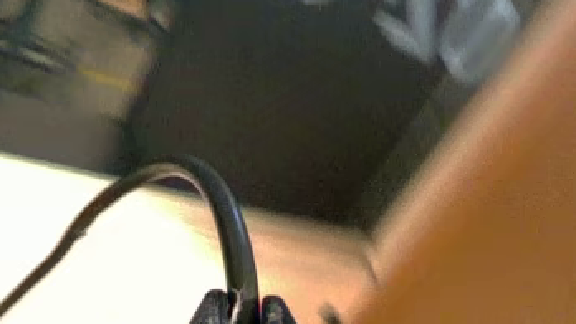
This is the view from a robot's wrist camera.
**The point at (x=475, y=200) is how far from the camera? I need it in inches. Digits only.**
23.1

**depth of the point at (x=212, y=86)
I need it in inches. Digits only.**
18.4

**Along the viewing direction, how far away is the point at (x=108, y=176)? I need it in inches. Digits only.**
19.0

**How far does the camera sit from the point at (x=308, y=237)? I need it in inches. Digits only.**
23.8

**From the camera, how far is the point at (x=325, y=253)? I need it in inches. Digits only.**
24.0

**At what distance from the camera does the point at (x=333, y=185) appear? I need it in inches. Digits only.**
23.4

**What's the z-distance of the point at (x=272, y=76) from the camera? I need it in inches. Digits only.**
19.0

